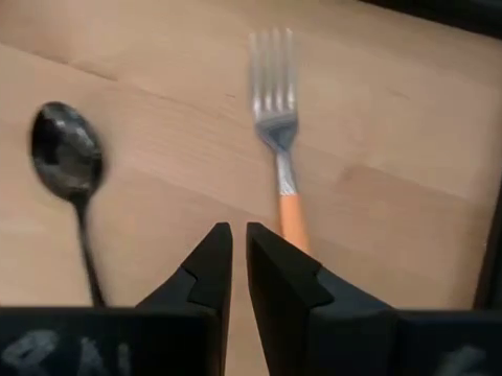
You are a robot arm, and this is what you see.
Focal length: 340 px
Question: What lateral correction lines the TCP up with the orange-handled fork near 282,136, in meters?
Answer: About 0.037 m right, I think.

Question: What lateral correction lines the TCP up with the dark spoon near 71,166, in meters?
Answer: About 0.081 m left, I think.

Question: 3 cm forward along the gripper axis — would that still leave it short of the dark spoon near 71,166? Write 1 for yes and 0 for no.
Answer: 1

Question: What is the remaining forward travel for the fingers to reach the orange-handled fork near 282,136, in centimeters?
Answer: Close to 10.0 cm.

